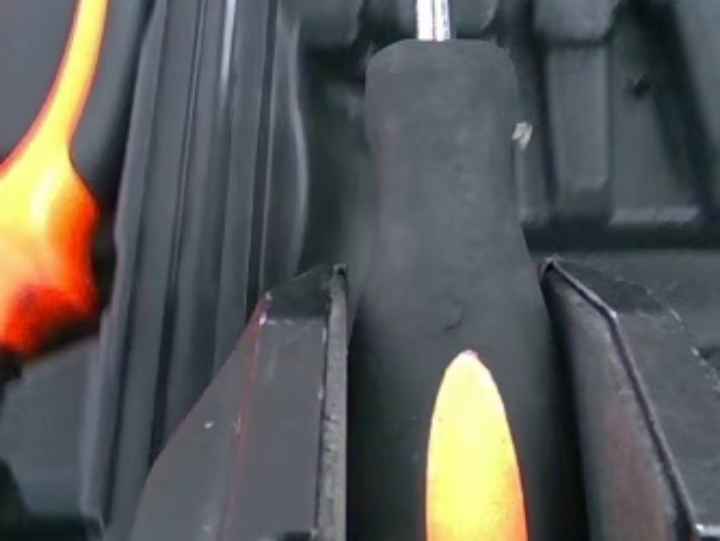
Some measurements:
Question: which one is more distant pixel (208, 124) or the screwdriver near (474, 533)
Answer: Pixel (208, 124)

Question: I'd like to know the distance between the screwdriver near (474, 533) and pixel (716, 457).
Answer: 2.1 cm

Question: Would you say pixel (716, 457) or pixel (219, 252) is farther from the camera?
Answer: Pixel (219, 252)

